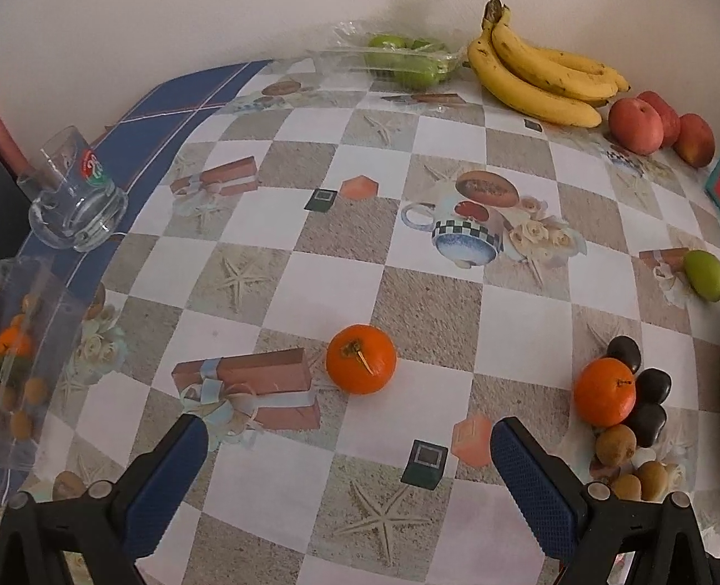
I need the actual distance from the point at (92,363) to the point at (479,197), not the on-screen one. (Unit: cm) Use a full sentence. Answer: The point at (92,363) and the point at (479,197) are 33.3 cm apart.
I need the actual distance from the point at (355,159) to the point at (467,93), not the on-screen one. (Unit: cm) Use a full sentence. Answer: The point at (355,159) and the point at (467,93) are 18.6 cm apart.
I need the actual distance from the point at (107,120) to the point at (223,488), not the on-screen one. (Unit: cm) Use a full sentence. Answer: The point at (107,120) and the point at (223,488) are 87.6 cm apart.
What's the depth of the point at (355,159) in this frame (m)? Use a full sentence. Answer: The camera sees the point at (355,159) at a depth of 0.280 m.
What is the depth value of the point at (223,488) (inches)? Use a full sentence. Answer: From the lens, the point at (223,488) is about 6.3 in away.
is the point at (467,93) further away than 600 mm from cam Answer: No
